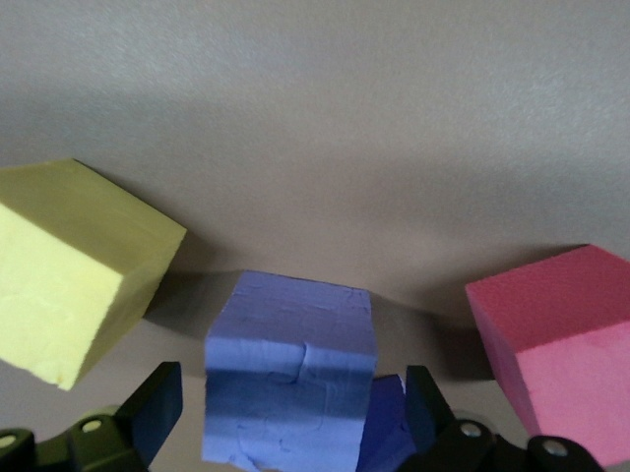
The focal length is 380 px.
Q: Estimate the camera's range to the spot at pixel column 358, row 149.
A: Looks like 170 millimeters.
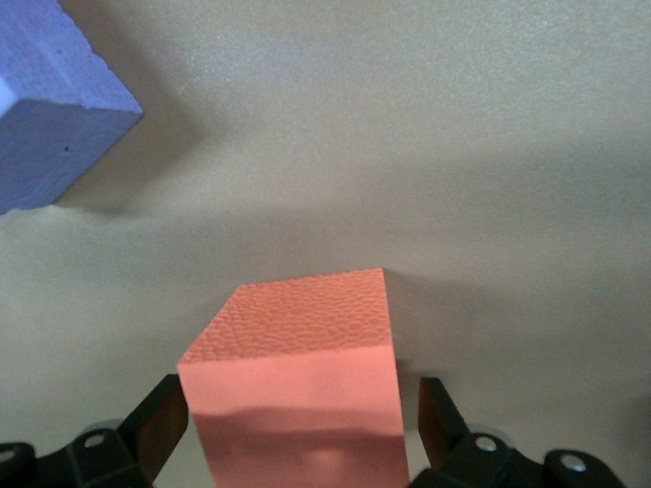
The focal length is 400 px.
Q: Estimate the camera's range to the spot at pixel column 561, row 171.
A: Looks like 139 millimeters.
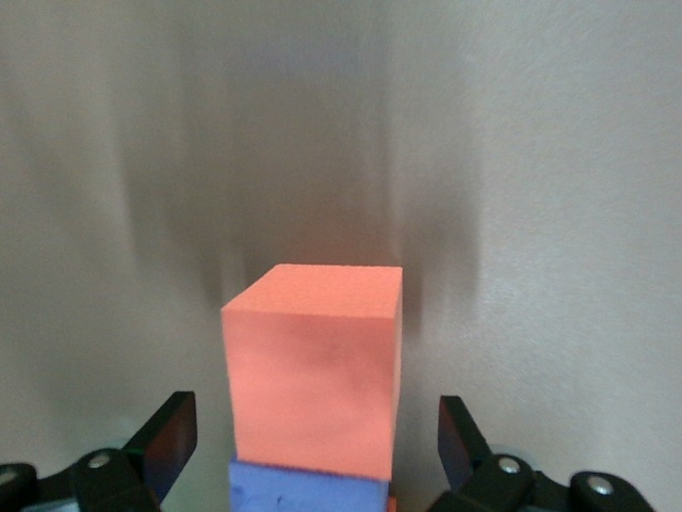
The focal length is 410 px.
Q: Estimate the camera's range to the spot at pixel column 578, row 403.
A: Looks like 183 millimeters.
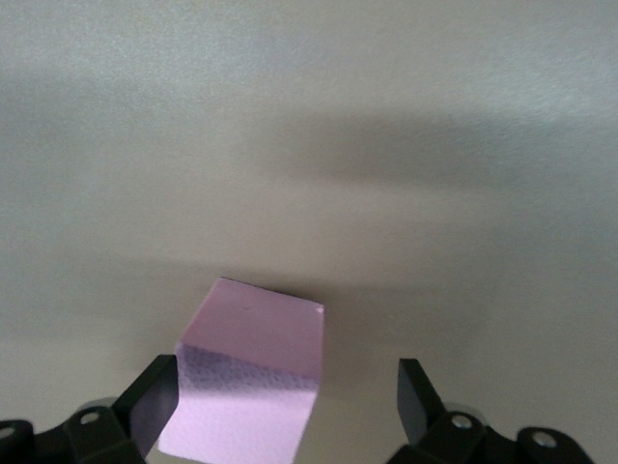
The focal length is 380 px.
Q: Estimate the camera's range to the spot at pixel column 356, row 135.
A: Looks like 179 millimeters.
